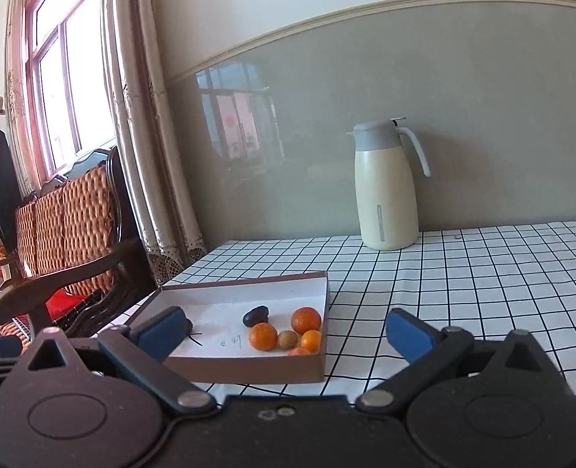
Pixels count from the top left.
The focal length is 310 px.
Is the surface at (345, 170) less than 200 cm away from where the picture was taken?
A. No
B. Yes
B. Yes

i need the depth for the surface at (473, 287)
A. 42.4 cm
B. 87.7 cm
A. 42.4 cm

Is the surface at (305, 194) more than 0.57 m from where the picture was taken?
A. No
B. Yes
B. Yes

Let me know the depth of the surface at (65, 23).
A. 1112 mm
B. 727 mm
A. 1112 mm

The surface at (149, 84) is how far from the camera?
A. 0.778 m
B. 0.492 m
A. 0.778 m

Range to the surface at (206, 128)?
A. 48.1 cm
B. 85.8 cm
B. 85.8 cm

